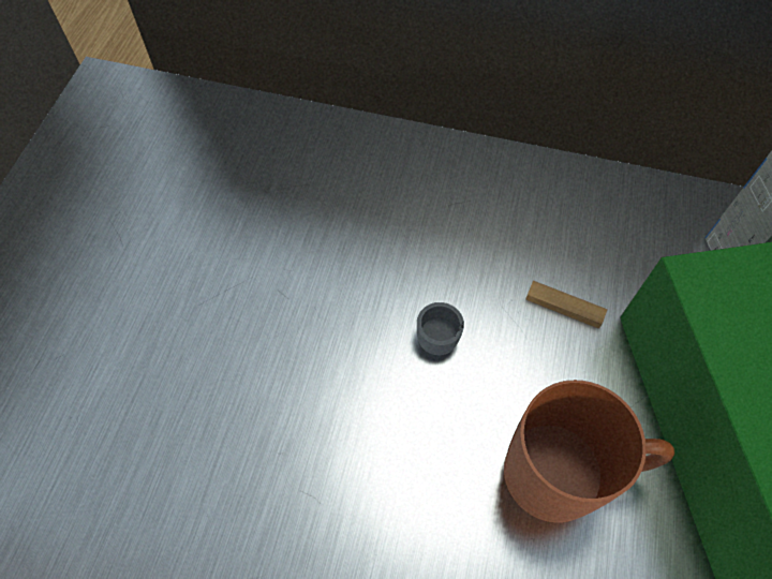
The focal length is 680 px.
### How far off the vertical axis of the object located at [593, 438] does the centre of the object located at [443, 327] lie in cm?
13.8 cm.

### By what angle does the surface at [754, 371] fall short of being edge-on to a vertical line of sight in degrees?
90 degrees.

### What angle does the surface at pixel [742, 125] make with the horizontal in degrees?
90 degrees.

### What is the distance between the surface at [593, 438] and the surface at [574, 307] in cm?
11.5 cm.

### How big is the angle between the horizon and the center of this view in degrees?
61 degrees.

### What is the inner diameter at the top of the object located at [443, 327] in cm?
3.1 cm.

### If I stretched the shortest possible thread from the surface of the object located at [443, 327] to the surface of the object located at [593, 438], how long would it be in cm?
8.1 cm.

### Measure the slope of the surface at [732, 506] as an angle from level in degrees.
90 degrees.

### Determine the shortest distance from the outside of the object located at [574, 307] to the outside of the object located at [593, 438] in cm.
9.4 cm.

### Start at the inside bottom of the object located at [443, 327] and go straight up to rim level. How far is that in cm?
1.9 cm.

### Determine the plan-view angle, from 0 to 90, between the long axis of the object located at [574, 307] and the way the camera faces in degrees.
66 degrees.

